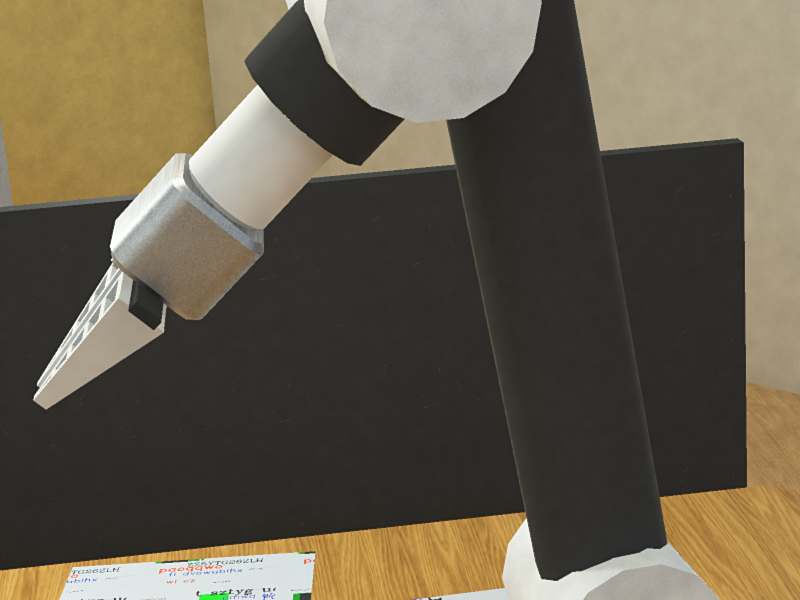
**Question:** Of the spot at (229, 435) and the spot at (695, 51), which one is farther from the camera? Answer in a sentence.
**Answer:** Comparing the spot at (229, 435) and the spot at (695, 51), the more distant object is the spot at (695, 51).

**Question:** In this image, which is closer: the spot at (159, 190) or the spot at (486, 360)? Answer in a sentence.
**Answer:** Checking the spot at (159, 190) against the spot at (486, 360), the one with less depth is the spot at (159, 190).

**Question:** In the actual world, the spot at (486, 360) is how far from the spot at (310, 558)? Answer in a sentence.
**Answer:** The straight-line distance between the spot at (486, 360) and the spot at (310, 558) is 0.28 m.

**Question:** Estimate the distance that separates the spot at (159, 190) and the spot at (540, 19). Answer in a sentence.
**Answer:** The vector from the spot at (159, 190) to the spot at (540, 19) has a length of 0.20 m.

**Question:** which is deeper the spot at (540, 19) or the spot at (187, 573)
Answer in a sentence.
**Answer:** Measured from the camera, the farther of the spot at (540, 19) and the spot at (187, 573) is the spot at (187, 573).

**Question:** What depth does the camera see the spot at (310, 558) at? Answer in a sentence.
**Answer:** The camera is separated from the spot at (310, 558) by 1.43 m.

